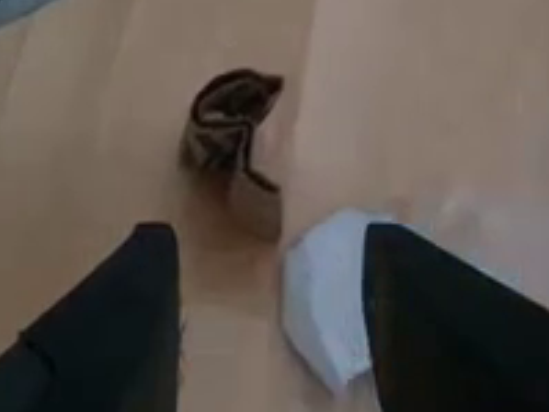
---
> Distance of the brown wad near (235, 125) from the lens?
33.6 centimetres.
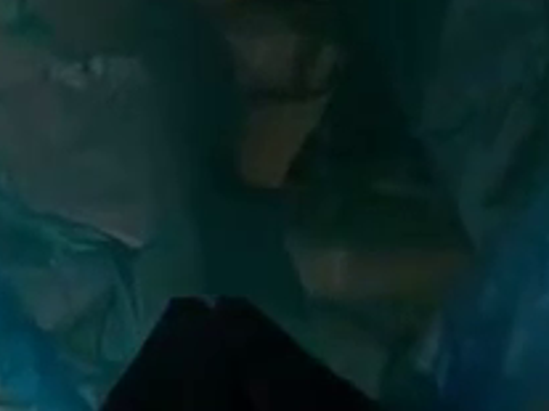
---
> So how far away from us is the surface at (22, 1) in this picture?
17.8 centimetres.
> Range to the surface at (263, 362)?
8.5 centimetres.
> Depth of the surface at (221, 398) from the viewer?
7.8 centimetres.
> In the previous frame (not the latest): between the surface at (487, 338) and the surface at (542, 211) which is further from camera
The surface at (542, 211).
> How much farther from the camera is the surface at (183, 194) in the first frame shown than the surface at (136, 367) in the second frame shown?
30.0 centimetres.
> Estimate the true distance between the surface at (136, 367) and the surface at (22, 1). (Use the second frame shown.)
12.0 centimetres.
